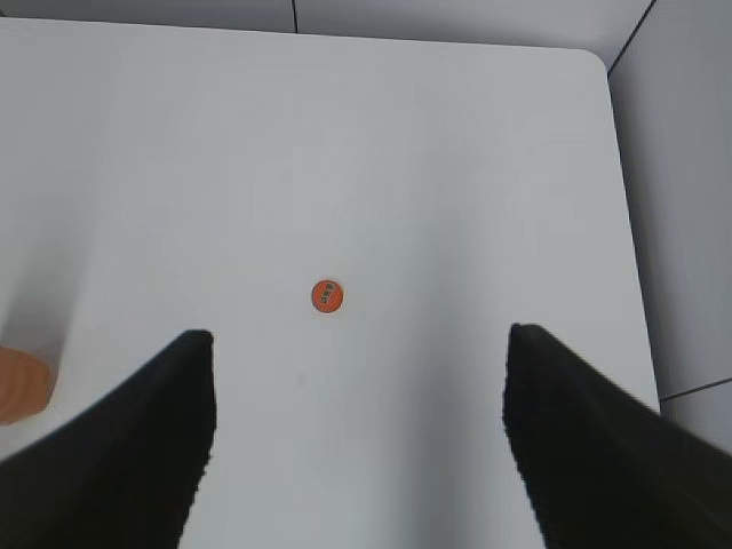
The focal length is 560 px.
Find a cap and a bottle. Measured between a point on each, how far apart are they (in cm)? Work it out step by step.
Cap: pixel (326, 297), depth ~ 52.8 cm
Bottle: pixel (22, 387), depth ~ 45.3 cm
Gap in the image plane ~ 24.6 cm
Depth gap = 52.8 - 45.3 = 7.5 cm
Total distance = sqrt(gap in the image plane**2 + depth gap**2) = sqrt(24.6**2 + 7.5**2) = 25.7 cm
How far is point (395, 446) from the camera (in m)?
0.48
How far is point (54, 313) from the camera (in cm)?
52.3
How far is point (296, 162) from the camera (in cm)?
58.9
